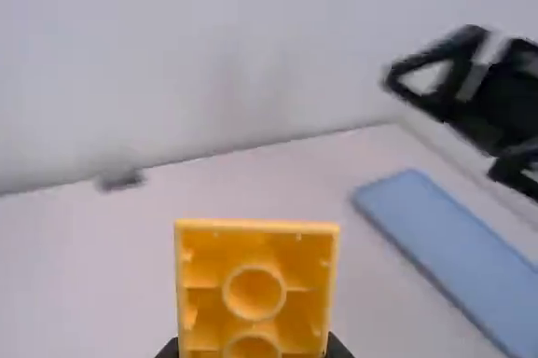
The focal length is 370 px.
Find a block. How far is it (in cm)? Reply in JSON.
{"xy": [255, 281], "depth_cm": 7.6}
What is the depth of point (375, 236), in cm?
61.7
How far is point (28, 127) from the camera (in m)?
0.409
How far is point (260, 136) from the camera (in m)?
0.696
